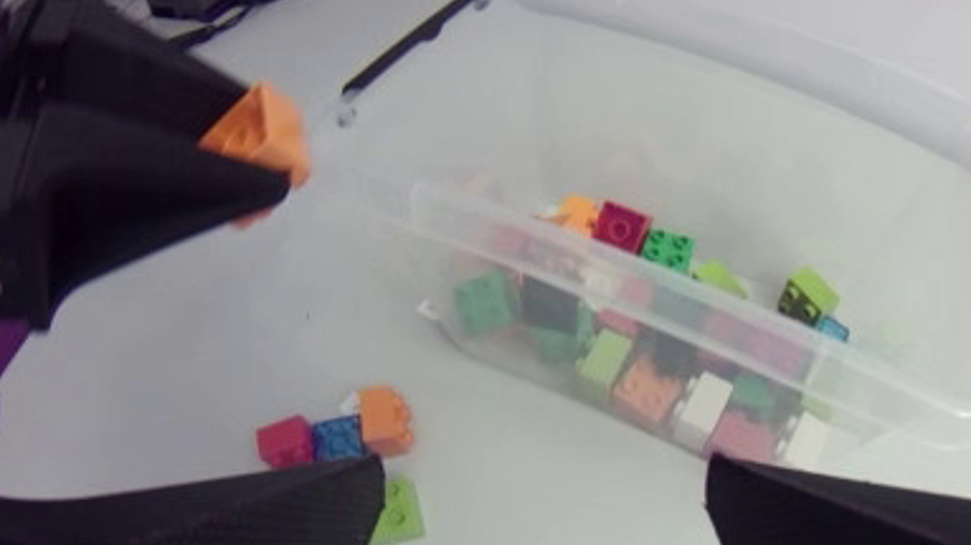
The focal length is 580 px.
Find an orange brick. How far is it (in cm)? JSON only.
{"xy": [386, 414], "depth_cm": 31.0}
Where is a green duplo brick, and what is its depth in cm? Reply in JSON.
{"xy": [612, 348], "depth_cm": 24.4}
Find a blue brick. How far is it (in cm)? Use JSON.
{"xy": [335, 434], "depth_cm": 31.7}
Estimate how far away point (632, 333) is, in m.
0.222
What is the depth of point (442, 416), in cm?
34.0
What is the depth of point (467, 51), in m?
0.278
